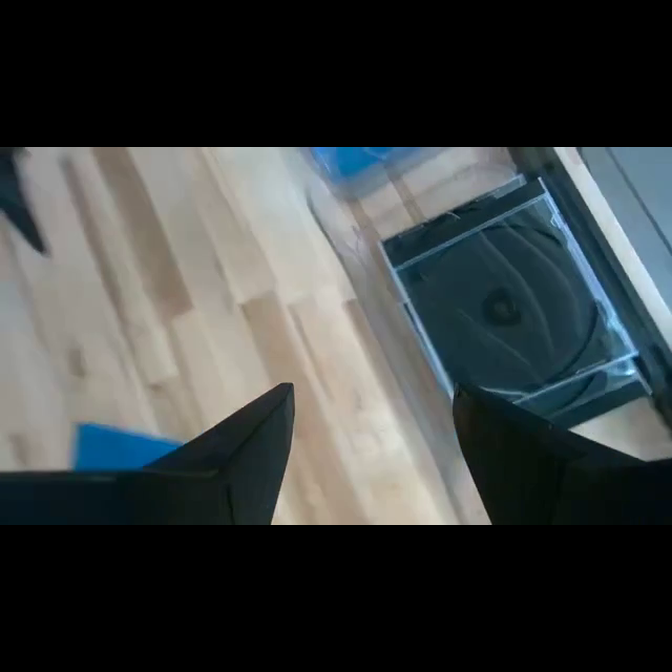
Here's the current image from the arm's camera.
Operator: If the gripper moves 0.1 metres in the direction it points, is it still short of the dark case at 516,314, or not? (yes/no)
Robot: yes
